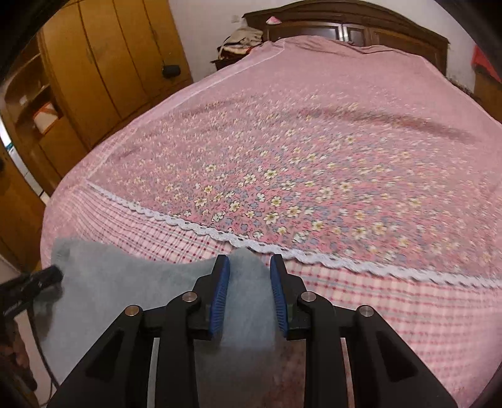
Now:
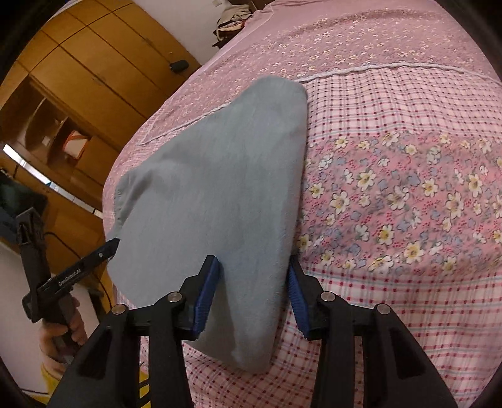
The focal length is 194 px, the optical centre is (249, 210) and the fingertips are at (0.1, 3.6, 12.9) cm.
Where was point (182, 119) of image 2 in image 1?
[132, 188]
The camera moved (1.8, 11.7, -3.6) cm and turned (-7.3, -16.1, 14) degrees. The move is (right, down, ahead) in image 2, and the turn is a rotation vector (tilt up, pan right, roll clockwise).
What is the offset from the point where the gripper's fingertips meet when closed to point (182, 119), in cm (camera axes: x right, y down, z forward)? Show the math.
In image 1: (132, 188)
Lens distortion: too large to triangulate
Depth ~ 26.2 cm
Right of the camera ~ -10.2 cm
Down from the camera ~ -14.0 cm
Offset = (right, down, depth) - fingertips = (-10.2, -14.0, 26.2) - (0.1, 3.6, 12.9) = (-10.3, -17.6, 13.3) cm
If I closed now, would that point be between the fingertips? no
